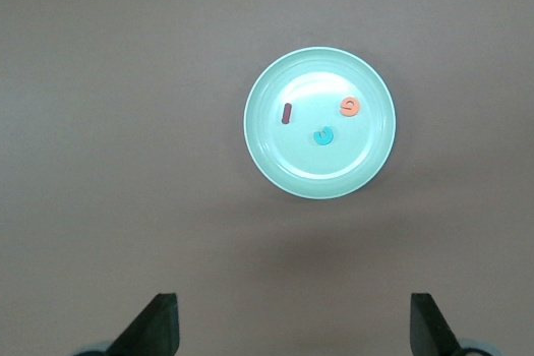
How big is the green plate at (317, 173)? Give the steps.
Physical span ≈ 19.8 cm
Edge pixels: (243, 123), (396, 123)
Span in pixels = 396 - 243 = 153 px
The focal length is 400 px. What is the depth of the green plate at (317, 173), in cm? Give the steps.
Distance from the camera = focal length × physical span / span in pixels = 400 × 19.8 / 153 = 51.8 cm
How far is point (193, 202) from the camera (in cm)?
54.9
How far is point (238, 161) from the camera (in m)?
0.542
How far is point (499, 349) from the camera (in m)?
0.572
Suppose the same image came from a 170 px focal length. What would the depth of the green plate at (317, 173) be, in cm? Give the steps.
Distance from the camera = focal length × physical span / span in pixels = 170 × 19.8 / 153 = 22.0 cm
